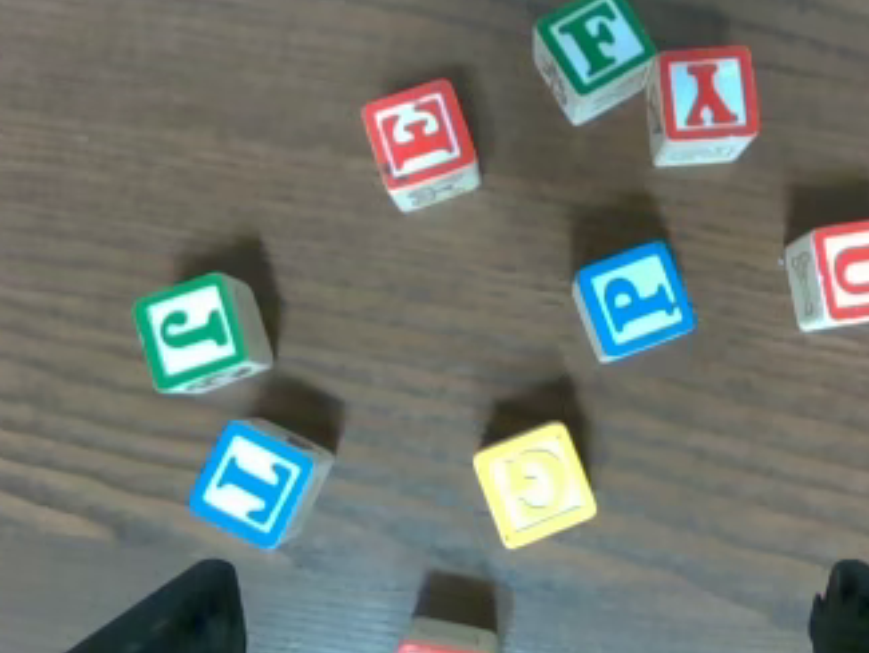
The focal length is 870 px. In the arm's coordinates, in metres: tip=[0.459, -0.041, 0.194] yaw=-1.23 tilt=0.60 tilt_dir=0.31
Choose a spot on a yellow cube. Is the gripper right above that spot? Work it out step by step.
Yellow cube: pixel (530, 472)
Where the gripper would land: (506, 496)
Error right in the picture ≈ 0.007 m
Error up in the picture ≈ 0.007 m
Picture right, in the arm's axes = (cos(yaw), sin(yaw)) = (cos(-1.23), sin(-1.23)) = (0.334, -0.942)
Picture up, in the arm's axes = (-sin(yaw), cos(yaw)) = (0.942, 0.334)
Move = error right × picture right + error up × picture up = 0.007 × (0.334, -0.942) + 0.007 × (0.942, 0.334) = (0.009, -0.004) m
Goal = tip + move = (0.459, -0.041) + (0.009, -0.004) = (0.468, -0.045) m
Distance to move = √(0.009² + (-0.004)²) = 0.010 m
Lined up (within 0.02 m)? 0.010 < 0.02, so yes
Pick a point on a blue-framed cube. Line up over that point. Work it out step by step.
Blue-framed cube: pixel (632, 293)
Where the gripper would land: (506, 496)
Error right in the picture ≈ 0.038 m
Error up in the picture ≈ 0.062 m
Picture right, in the arm's axes = (cos(yaw), sin(yaw)) = (cos(-1.23), sin(-1.23)) = (0.334, -0.942)
Picture up, in the arm's axes = (-sin(yaw), cos(yaw)) = (0.942, 0.334)
Move = error right × picture right + error up × picture up = 0.038 × (0.334, -0.942) + 0.062 × (0.942, 0.334) = (0.071, -0.015) m
Goal = tip + move = (0.459, -0.041) + (0.071, -0.015) = (0.530, -0.056) m
Distance to move = √(0.071² + (-0.015)²) = 0.073 m
Lined up already (within 0.02 m)? 0.073 ≥ 0.02, so no
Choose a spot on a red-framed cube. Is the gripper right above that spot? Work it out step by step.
Red-framed cube: pixel (418, 129)
Where the gripper would land: (506, 496)
Error right in the picture ≈ -0.030 m
Error up in the picture ≈ 0.113 m
Picture right, in the arm's axes = (cos(yaw), sin(yaw)) = (cos(-1.23), sin(-1.23)) = (0.334, -0.942)
Picture up, in the arm's axes = (-sin(yaw), cos(yaw)) = (0.942, 0.334)
Move = error right × picture right + error up × picture up = -0.030 × (0.334, -0.942) + 0.113 × (0.942, 0.334) = (0.096, 0.066) m
Goal = tip + move = (0.459, -0.041) + (0.096, 0.066) = (0.555, 0.025) m
Distance to move = √(0.096² + 0.066²) = 0.116 m
Lined up (within 0.02 m)? 0.116 ≥ 0.02, so no
